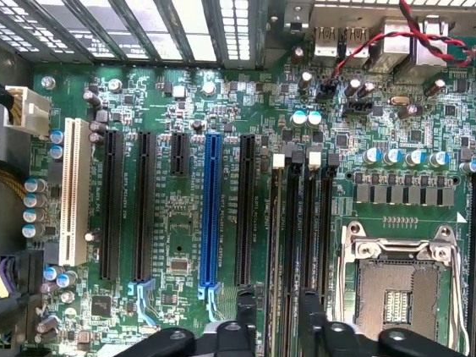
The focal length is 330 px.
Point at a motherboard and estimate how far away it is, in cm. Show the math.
Pixel: (203, 185)
Endpoints: (28, 217), (468, 227)
Apparent span = √((468 - 28)² + (227 - 217)²) = 440 px
Actual span ≈ 26.6 cm
Depth = focal length · actual span / apparent span = 330 · 26.6 / 440 = 19.9 cm
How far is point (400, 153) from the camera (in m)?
0.196
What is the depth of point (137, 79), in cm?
20.5
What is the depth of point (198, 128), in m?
0.203
